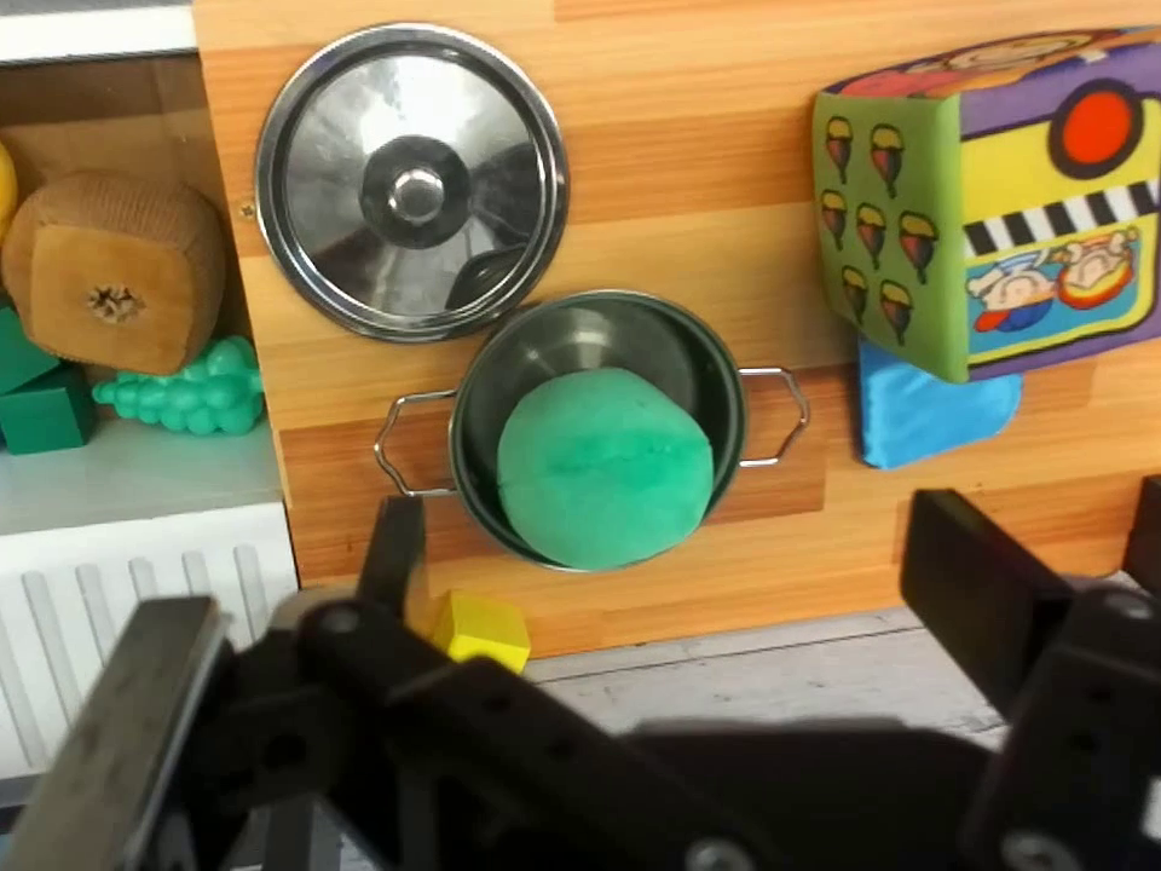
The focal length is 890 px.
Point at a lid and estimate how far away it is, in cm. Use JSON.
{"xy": [409, 159], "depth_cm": 27.9}
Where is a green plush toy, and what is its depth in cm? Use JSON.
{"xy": [602, 449], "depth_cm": 26.0}
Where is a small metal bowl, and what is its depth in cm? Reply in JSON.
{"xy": [607, 328], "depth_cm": 30.0}
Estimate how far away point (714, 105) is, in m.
0.288
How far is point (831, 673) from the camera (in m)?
0.336
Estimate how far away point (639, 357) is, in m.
0.304
